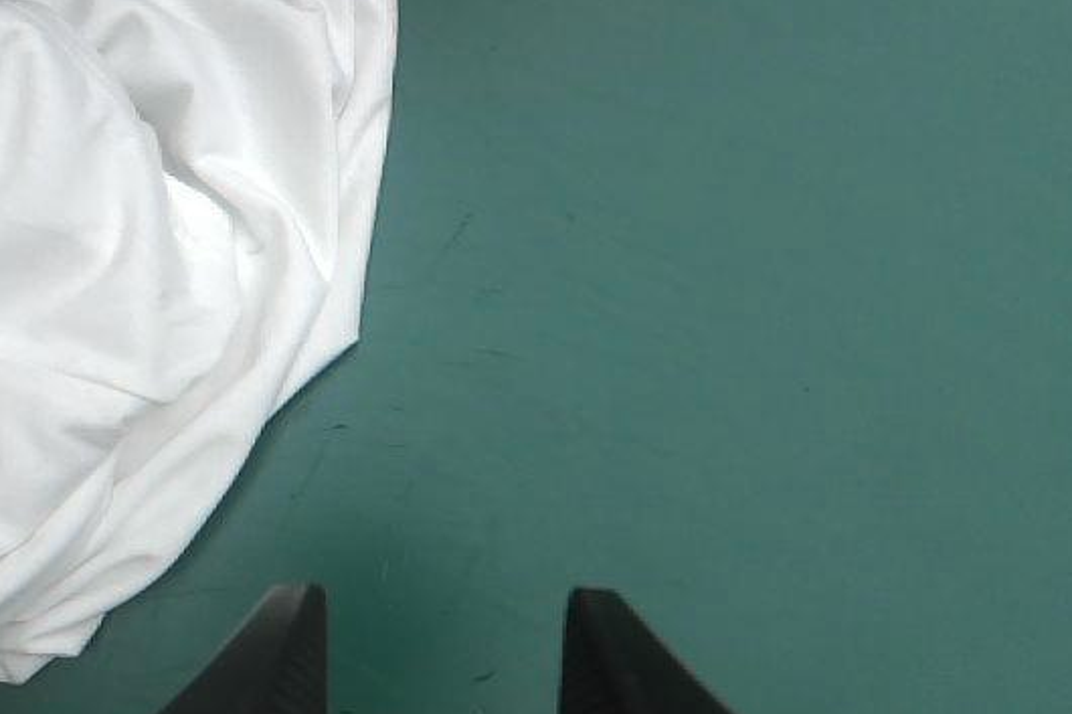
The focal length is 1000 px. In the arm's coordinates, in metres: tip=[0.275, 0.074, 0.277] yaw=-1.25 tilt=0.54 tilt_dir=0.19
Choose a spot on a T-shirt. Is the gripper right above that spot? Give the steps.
T-shirt: at (35, 302)
Spot straight below the gripper: (383, 606)
Offset right in the image: about -0.101 m
Offset up in the image: about 0.082 m
Image right, in the arm's axes = (cos(yaw), sin(yaw)) = (cos(-1.25), sin(-1.25)) = (0.315, -0.949)
Image up, in the arm's axes = (-sin(yaw), cos(yaw)) = (0.949, 0.315)
Move = offset right * image right + offset up * image up = -0.101 * (0.315, -0.949) + 0.082 * (0.949, 0.315) = (0.046, 0.122) m
New position = tip + move = (0.275, 0.074) + (0.046, 0.122) = (0.321, 0.196) m
Distance to move = sqrt(0.046^2 + 0.122^2) = 0.130 m
Lined up (within 0.02 m)? 0.130 >= 0.02, so no
